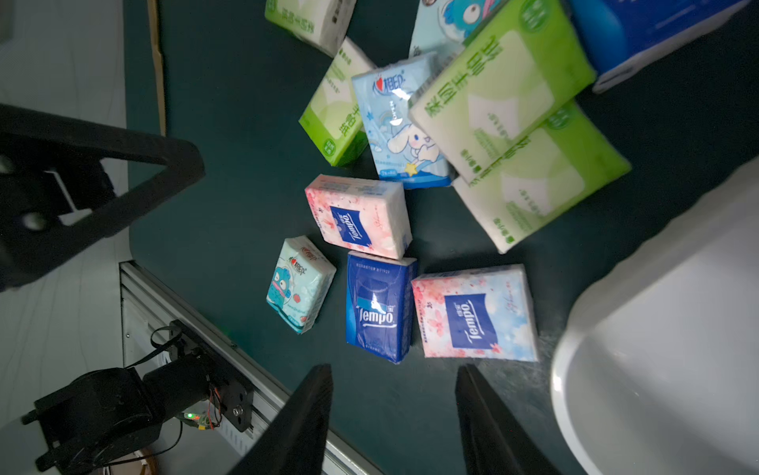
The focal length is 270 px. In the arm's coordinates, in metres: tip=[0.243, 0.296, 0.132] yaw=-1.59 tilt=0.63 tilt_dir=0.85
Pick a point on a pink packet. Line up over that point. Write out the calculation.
Pink packet: at (476, 316)
Spot straight below the gripper: (460, 308)
Error right in the image ≈ 0.010 m
Error up in the image ≈ -0.003 m
Image right, in the arm's axes = (cos(yaw), sin(yaw)) = (cos(-1.59), sin(-1.59)) = (-0.019, -1.000)
Image up, in the arm's axes = (-sin(yaw), cos(yaw)) = (1.000, -0.019)
Move = error right · image right + error up · image up = 0.010 · (-0.019, -1.000) + (-0.003) · (1.000, -0.019) = (-0.003, -0.010) m
New position = tip + move = (0.243, 0.296) + (-0.003, -0.010) = (0.240, 0.286) m
Length of the move = √((-0.003)² + (-0.010)²) = 0.010 m
Lined up already (within 0.02 m)? 0.010 < 0.02, so yes
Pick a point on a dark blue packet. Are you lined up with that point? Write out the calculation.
Dark blue packet: at (379, 306)
Spot straight below the gripper: (460, 308)
Error right in the image ≈ -0.061 m
Error up in the image ≈ -0.008 m
Image right, in the arm's axes = (cos(yaw), sin(yaw)) = (cos(-1.59), sin(-1.59)) = (-0.019, -1.000)
Image up, in the arm's axes = (-sin(yaw), cos(yaw)) = (1.000, -0.019)
Move = error right · image right + error up · image up = -0.061 · (-0.019, -1.000) + (-0.008) · (1.000, -0.019) = (-0.007, 0.061) m
New position = tip + move = (0.243, 0.296) + (-0.007, 0.061) = (0.236, 0.357) m
Length of the move = √((-0.007)² + 0.061²) = 0.061 m
Lined up (within 0.02 m)? 0.061 ≥ 0.02, so no
